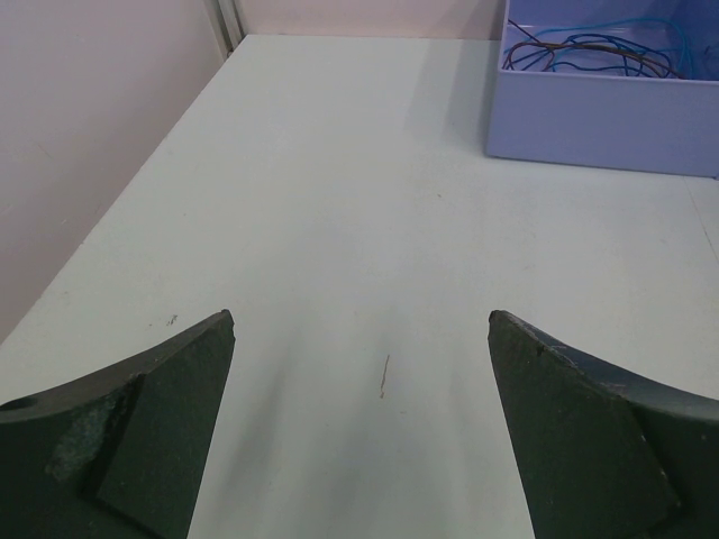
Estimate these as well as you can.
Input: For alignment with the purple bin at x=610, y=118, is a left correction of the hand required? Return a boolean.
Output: false
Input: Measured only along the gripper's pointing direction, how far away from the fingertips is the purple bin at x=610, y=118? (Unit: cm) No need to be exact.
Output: 18
